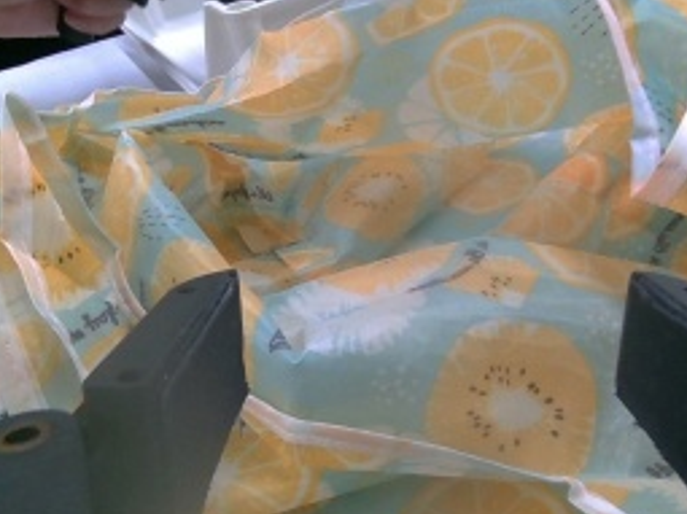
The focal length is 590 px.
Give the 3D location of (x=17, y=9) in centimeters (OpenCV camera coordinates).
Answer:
(-21.1, -16.1, 39.5)

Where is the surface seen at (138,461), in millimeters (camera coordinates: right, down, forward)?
(-25, 25, 71)

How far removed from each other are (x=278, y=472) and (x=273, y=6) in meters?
0.253

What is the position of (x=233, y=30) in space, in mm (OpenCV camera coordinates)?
(-60, -123, 325)

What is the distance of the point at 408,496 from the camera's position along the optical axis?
0.165 metres

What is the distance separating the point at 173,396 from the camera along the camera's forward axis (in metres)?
0.073

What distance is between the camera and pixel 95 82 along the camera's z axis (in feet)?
1.583

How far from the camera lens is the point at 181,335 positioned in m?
0.082

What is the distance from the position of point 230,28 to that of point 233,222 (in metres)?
0.137

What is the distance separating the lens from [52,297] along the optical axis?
16.9 cm

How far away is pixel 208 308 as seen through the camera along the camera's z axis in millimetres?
91

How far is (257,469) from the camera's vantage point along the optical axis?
159 millimetres

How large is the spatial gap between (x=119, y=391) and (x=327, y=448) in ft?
0.306

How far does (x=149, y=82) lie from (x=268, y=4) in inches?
7.48

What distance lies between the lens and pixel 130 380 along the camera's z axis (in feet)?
0.236

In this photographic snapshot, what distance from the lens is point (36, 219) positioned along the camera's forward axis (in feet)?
0.579
